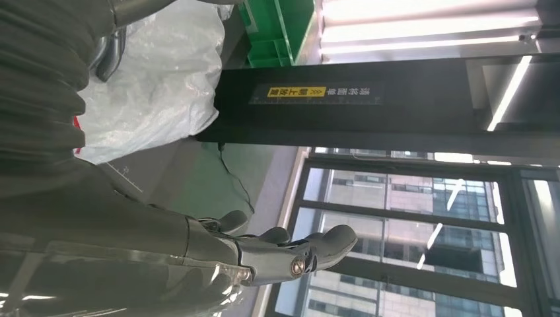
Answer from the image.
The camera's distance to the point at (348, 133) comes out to 14 inches.
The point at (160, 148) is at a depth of 16 inches.
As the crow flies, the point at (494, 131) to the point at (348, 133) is 6 inches.
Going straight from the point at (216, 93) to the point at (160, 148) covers 5 inches.
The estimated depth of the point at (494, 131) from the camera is 12 inches.
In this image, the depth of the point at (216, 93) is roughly 19 inches.
